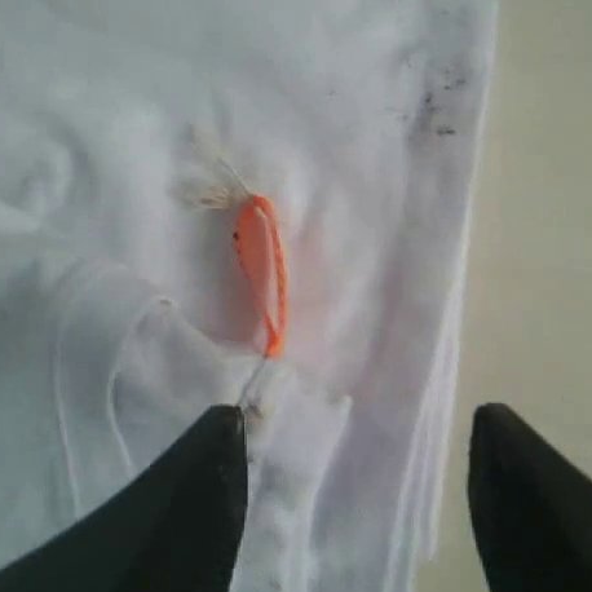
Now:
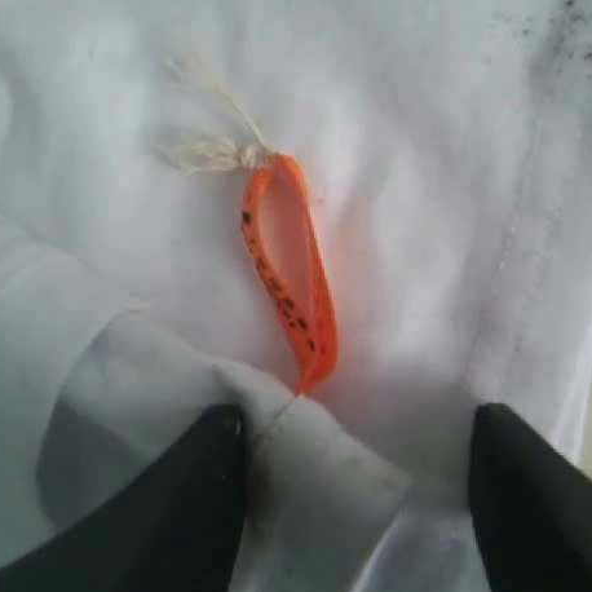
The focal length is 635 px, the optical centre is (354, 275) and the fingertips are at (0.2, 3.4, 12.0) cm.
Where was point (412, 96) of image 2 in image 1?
[340, 155]
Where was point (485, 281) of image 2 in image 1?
[391, 269]
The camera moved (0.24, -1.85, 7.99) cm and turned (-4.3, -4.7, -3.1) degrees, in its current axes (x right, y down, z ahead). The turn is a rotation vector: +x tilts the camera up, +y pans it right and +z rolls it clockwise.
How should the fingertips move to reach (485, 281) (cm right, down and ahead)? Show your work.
Match in image 1: (391, 269)
Lens distortion: small
Without the rotation = (391, 269) rotated by (4.3, 4.7, 3.1) degrees = (445, 224)
Shift in y = 224 - 281 = -57 px
Pixels from centre = 224 - 275 = -51 px
Depth = (focal length * move down - pixels from centre * move ahead) / shift = (635 * (-1.85) - (-51) * 7.99) / (-57) = (-1174.75 - (-407.49)) / (-57) = -767.26 / (-57) = 13.5 cm
Right of the camera = (x - centre x) * depth / focal length = (485 - 354) * 13.5 / 635 = 2.8 cm
Down from the camera = (y - centre y) * depth / focal length = (281 - 275) * 13.5 / 635 = 0.1 cm
Offset = (right, down, depth) - fingertips = (2.8, 0.1, 13.5) - (0.2, 3.4, 12.0) = (2.6, -3.3, 1.5) cm
Between the fingers? no
